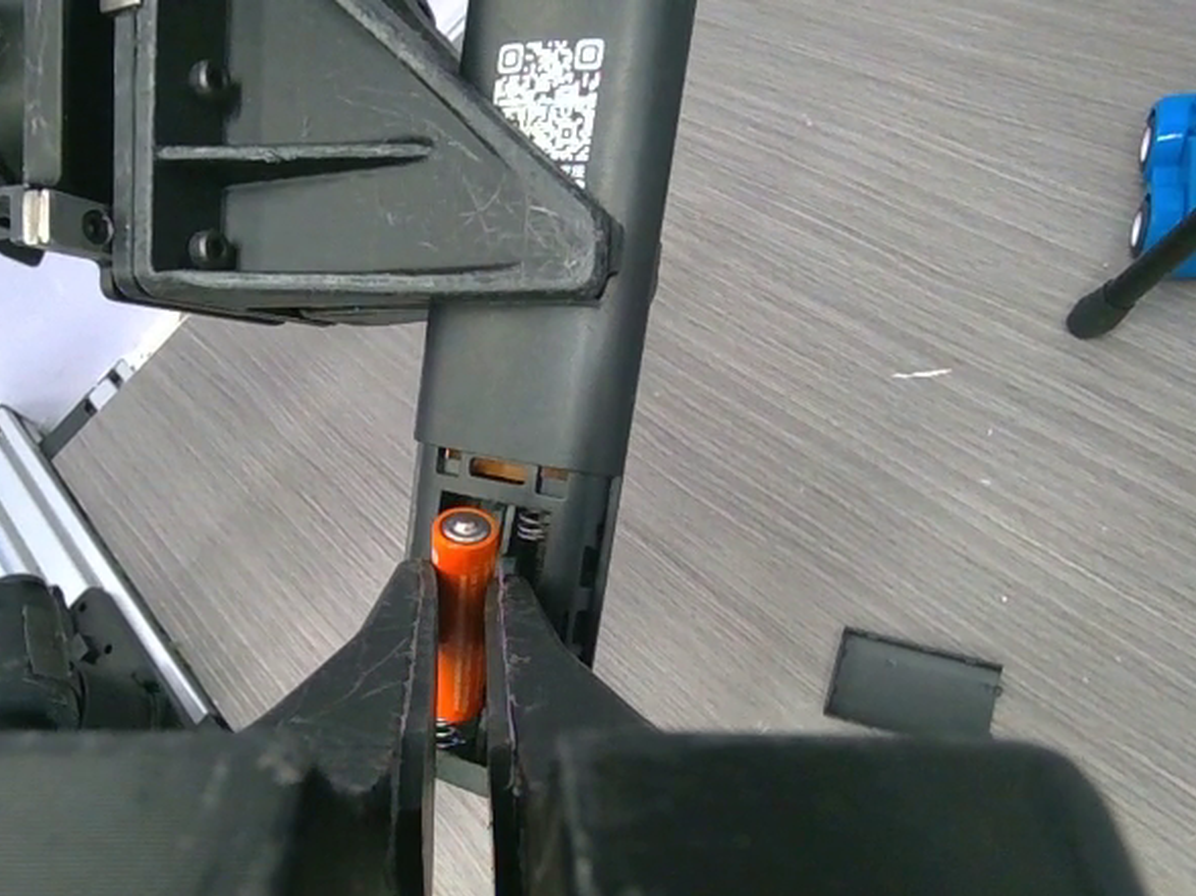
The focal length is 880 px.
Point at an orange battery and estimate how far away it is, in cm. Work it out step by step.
Position in the image: (463, 530)
Edge pixels: (466, 508), (466, 721)
Size in pixels = 721 − 508 = 213 px
Actual size ≈ 3.7 cm
Distance = focal length × actual size / size in pixels = 880 × 3.7 / 213 = 15.3 cm
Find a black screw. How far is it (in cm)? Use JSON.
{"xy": [210, 249], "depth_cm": 15.9}
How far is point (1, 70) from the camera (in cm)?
17.5
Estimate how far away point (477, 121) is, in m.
0.138
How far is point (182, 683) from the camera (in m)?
0.509
